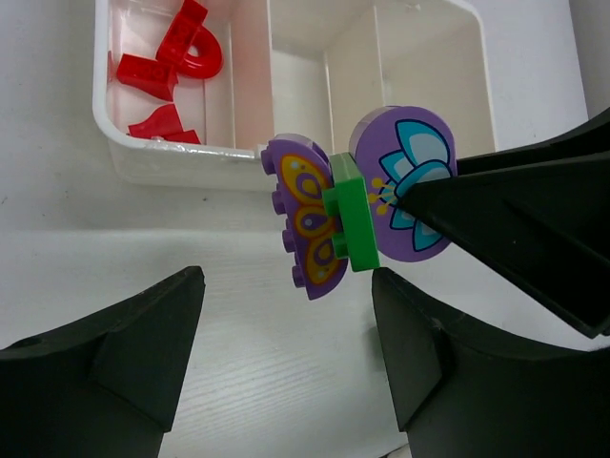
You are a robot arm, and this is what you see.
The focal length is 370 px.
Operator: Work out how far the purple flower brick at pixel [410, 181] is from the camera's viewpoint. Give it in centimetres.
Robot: 14.5 cm
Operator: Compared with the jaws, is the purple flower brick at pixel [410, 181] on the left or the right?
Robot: right
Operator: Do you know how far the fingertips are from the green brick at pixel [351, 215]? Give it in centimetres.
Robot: 4.6 cm
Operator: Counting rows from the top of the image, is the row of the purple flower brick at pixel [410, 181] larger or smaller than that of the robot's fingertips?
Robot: smaller
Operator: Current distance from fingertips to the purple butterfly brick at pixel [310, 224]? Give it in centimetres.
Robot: 3.0 cm
